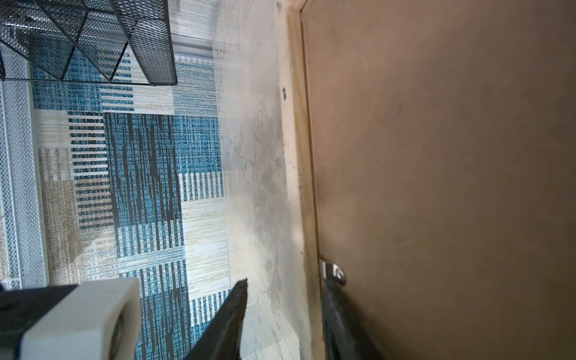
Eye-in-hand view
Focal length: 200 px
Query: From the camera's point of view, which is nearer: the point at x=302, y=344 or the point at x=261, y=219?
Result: The point at x=302, y=344.
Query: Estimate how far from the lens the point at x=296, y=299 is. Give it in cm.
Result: 10.9 cm.
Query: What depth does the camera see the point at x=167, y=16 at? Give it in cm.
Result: 23.2 cm.
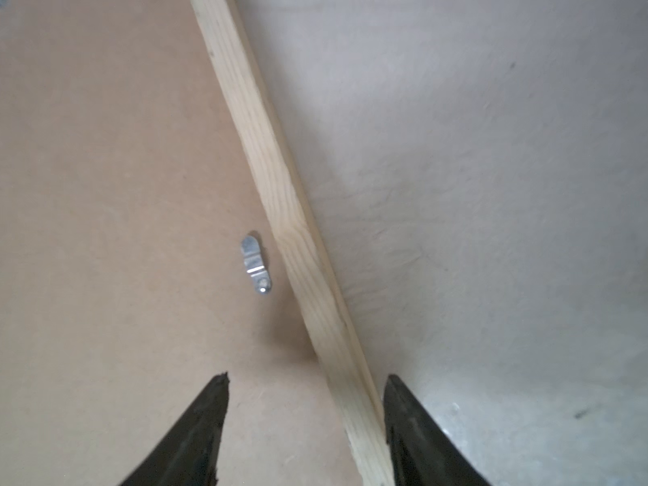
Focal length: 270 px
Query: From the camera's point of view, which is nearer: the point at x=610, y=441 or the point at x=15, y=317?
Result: The point at x=610, y=441.
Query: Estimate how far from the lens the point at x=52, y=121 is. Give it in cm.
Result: 14.2 cm.
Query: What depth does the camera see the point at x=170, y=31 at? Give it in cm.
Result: 13.1 cm.
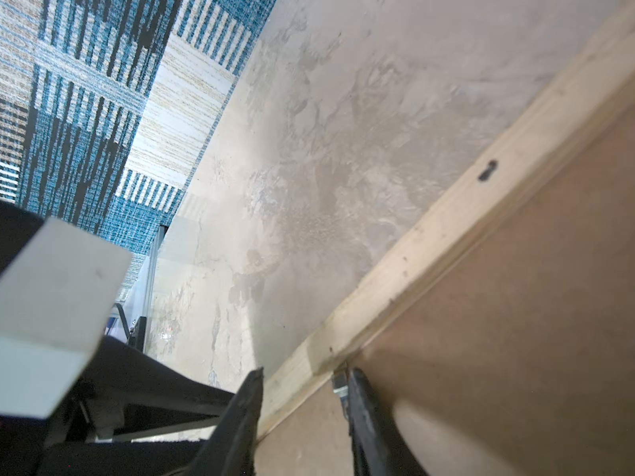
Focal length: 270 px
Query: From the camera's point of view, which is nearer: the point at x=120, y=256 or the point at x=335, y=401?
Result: The point at x=120, y=256.
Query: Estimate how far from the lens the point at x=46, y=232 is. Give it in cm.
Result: 5.9 cm.
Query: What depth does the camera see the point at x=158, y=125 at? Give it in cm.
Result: 48.2 cm.
